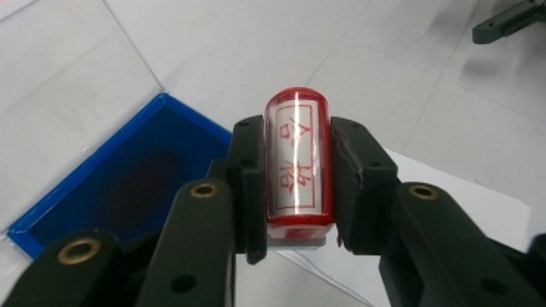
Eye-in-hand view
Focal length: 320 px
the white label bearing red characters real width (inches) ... 0.6
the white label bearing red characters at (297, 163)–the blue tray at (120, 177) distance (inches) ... 5.9
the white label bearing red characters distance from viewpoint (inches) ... 4.0
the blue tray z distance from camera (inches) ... 8.1
